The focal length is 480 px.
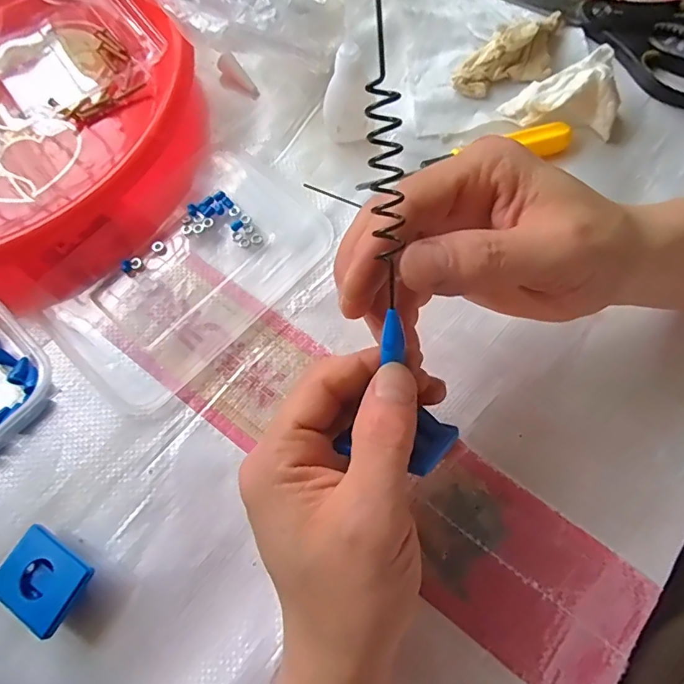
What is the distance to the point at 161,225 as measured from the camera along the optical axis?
0.317m

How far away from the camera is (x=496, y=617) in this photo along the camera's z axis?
0.236 metres

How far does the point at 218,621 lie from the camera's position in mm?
239

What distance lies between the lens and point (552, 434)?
268mm

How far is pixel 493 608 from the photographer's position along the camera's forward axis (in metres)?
0.237

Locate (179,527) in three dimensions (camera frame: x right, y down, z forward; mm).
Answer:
(-86, 98, 256)

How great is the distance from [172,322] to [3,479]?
125 millimetres

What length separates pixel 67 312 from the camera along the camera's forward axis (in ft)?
0.976

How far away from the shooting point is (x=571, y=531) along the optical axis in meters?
0.244

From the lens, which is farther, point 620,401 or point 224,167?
point 224,167

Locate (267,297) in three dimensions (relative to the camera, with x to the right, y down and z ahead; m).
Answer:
(-0.046, -0.027, 0.299)

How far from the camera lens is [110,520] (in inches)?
10.12

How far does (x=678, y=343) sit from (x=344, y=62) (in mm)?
255

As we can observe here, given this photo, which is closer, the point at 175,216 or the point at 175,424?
the point at 175,424

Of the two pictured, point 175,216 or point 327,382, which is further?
point 175,216

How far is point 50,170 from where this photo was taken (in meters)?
0.334

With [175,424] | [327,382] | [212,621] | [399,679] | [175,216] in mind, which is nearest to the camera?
[327,382]

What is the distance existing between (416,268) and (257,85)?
26.9 centimetres

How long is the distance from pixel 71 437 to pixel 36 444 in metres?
0.021

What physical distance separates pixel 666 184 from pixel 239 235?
286 mm

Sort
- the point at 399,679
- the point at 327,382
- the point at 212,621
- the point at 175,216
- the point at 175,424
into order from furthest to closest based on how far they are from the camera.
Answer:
the point at 175,216
the point at 175,424
the point at 212,621
the point at 399,679
the point at 327,382

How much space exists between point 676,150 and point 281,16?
28.4cm

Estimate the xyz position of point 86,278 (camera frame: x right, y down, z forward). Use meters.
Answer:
(-0.162, -0.040, 0.307)
